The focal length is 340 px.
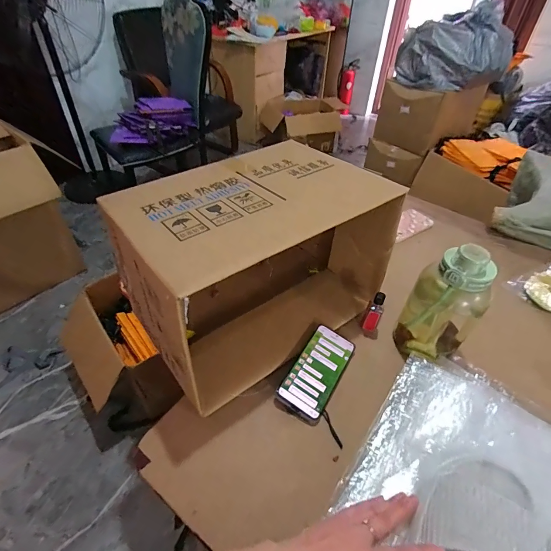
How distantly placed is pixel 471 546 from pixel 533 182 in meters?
1.203

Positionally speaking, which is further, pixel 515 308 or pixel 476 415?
pixel 515 308

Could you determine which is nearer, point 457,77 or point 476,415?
point 476,415

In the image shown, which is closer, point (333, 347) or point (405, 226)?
point (333, 347)

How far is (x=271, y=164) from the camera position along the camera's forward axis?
61.6cm

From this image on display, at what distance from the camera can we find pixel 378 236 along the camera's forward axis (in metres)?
0.622

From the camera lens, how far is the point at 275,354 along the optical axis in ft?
1.927

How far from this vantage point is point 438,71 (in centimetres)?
201.4

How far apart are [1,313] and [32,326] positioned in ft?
0.780

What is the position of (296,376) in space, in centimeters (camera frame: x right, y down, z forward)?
(3.4, 16.4, 55.1)

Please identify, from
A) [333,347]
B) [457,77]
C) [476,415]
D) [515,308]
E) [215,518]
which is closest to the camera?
[215,518]

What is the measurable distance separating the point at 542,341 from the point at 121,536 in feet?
3.915

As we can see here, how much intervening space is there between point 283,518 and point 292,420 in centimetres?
12.3

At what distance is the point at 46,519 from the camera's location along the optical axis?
3.245 feet

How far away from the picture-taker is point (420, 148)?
225.0cm

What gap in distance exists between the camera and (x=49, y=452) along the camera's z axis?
3.701ft

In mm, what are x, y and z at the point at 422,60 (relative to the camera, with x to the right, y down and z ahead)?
(852, -1244, 2015)

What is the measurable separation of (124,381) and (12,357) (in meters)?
0.476

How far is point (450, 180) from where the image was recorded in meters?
2.170

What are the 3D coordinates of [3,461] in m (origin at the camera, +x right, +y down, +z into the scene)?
(-0.903, 0.618, 1.099)

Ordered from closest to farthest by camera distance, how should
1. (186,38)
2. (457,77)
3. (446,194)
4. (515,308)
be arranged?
(515,308), (186,38), (457,77), (446,194)

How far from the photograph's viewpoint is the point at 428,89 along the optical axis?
2.108 meters

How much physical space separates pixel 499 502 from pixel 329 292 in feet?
1.275
